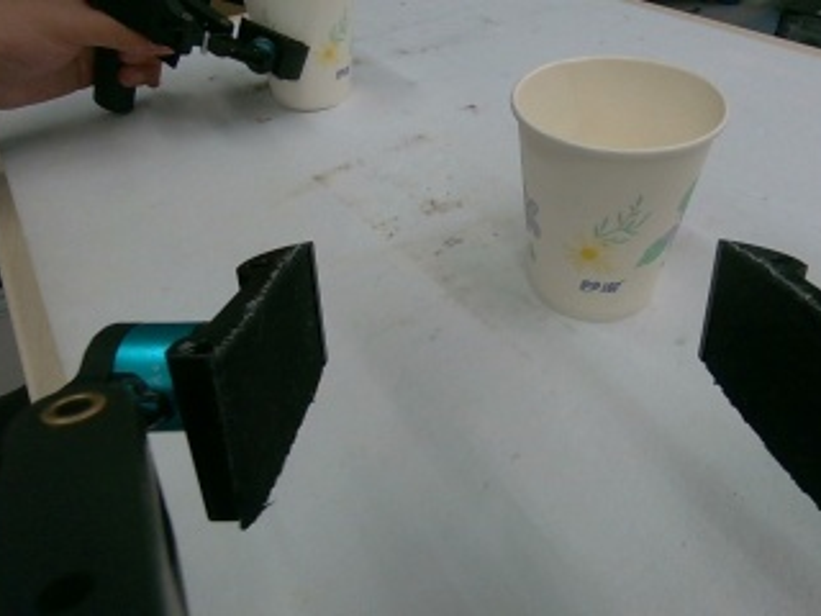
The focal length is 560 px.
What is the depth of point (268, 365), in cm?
8.5
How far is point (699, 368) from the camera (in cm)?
20.3
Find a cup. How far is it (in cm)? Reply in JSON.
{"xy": [622, 116], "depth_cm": 21.8}
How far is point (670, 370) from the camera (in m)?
0.203
